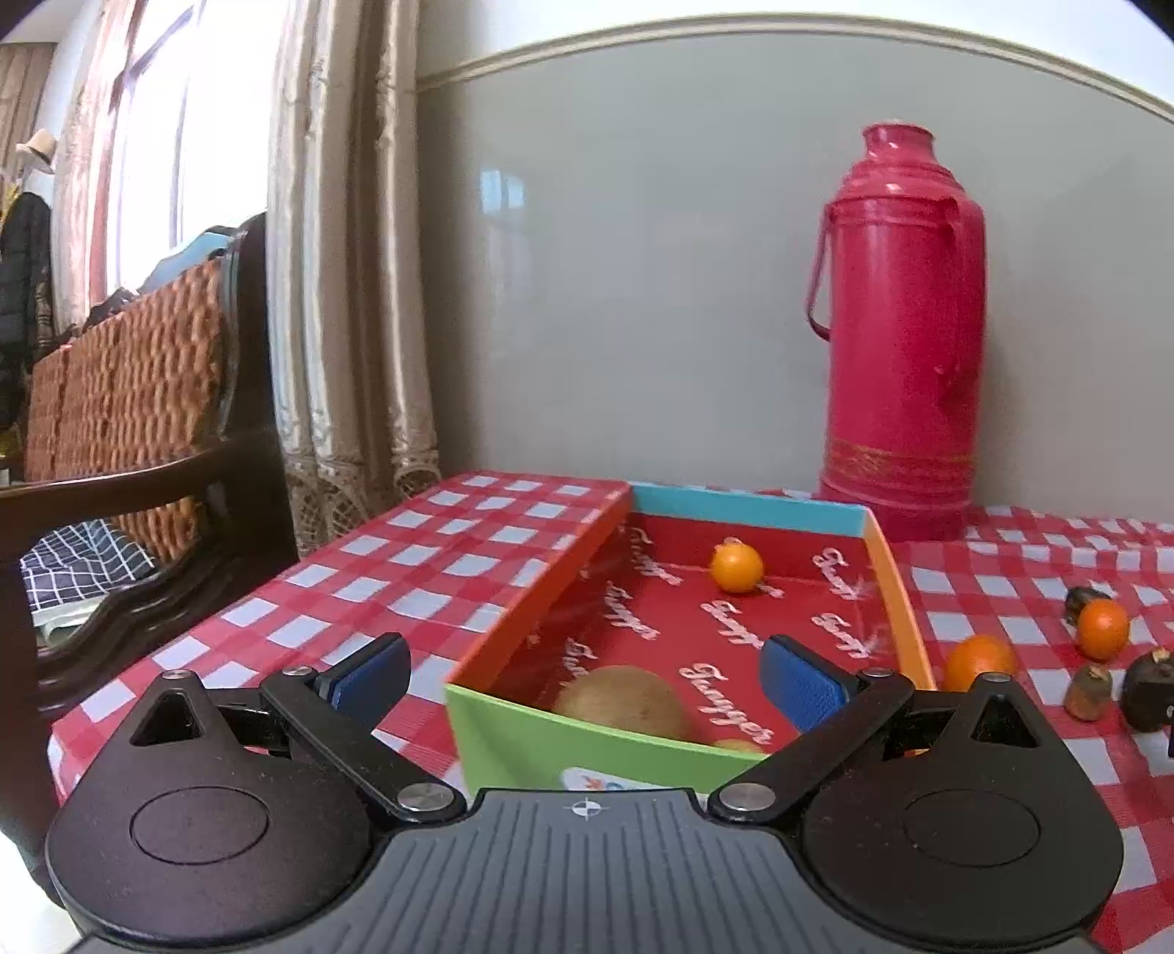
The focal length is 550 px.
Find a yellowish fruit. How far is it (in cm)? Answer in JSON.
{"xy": [735, 568], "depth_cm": 33.2}
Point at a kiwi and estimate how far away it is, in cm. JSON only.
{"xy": [617, 697], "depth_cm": 18.8}
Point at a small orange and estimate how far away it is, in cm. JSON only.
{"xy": [980, 654], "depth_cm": 20.5}
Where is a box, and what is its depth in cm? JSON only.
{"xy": [629, 594], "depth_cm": 34.8}
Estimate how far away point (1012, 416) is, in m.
0.455
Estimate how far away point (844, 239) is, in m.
0.374
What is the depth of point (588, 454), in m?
0.648
